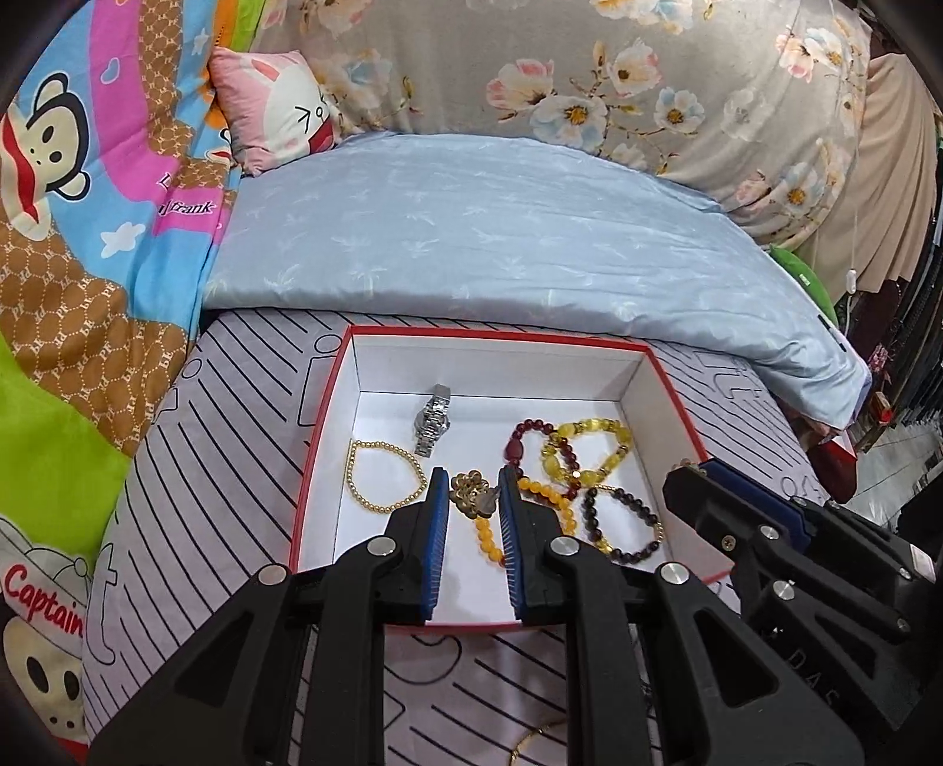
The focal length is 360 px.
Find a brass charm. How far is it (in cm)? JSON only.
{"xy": [468, 492], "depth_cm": 12.3}
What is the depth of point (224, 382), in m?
0.260
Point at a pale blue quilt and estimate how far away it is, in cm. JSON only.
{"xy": [471, 235], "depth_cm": 41.8}
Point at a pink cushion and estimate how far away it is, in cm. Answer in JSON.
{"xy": [277, 106], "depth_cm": 52.8}
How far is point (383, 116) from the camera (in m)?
0.797
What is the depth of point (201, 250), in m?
0.312
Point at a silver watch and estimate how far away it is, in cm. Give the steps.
Position in the image: (432, 419)
Edges: (413, 452), (450, 392)
Apparent span = √((450 - 413)² + (452 - 392)²) = 70 px
Physical span ≈ 5.2 cm
Depth = focal length · physical span / apparent span = 360 · 5.2 / 70 = 26.7 cm
